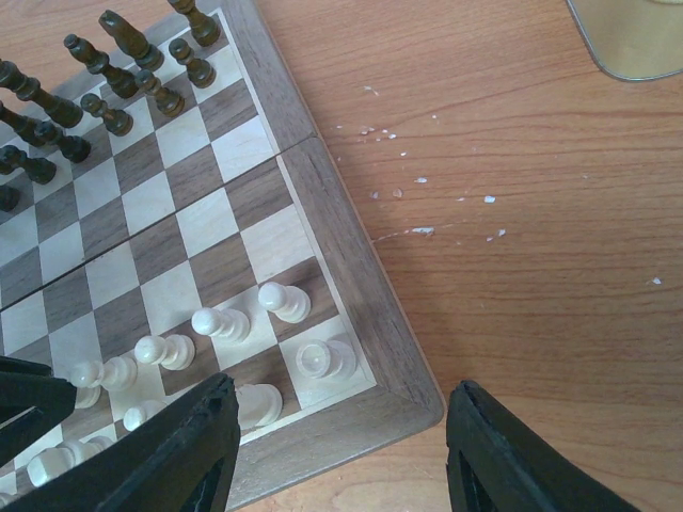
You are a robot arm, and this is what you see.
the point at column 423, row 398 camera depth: 16.1 cm.
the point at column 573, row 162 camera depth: 19.3 cm.
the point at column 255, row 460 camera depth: 17.3 cm.
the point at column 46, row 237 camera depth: 24.5 cm.
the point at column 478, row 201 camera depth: 20.1 cm.
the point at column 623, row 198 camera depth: 18.3 cm.
